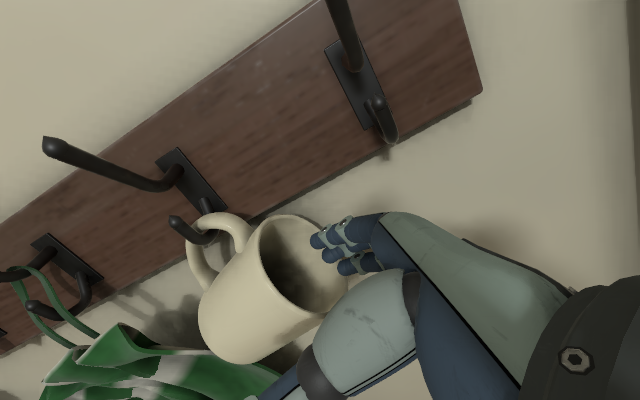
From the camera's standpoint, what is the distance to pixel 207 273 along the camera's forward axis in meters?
0.211

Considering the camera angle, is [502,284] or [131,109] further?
[131,109]

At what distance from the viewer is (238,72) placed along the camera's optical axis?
16.9 centimetres

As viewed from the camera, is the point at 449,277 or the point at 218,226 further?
the point at 218,226

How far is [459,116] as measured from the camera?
203 mm

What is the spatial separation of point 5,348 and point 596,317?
463 millimetres

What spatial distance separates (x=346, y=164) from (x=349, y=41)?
8.8 centimetres

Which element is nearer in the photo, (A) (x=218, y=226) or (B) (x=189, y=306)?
(A) (x=218, y=226)

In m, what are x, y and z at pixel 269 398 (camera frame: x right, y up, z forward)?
(-0.016, -0.062, 0.084)

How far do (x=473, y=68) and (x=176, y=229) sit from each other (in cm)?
21.3

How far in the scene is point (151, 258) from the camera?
232 mm

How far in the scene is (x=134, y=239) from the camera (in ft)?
0.733

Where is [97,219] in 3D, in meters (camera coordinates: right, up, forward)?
(-0.178, -0.016, 0.215)

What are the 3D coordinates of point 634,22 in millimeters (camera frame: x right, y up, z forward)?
(209, 118, 178)

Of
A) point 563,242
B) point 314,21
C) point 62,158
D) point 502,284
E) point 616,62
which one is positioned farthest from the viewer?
point 563,242

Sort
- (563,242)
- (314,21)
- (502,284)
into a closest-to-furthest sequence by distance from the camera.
(502,284)
(314,21)
(563,242)

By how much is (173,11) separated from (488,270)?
0.220 metres

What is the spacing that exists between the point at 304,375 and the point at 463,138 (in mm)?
202

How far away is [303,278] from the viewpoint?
9.21 inches

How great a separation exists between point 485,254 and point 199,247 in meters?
0.186

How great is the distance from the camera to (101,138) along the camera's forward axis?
8.11 inches

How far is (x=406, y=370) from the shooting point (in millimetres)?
341

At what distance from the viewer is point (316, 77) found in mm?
171
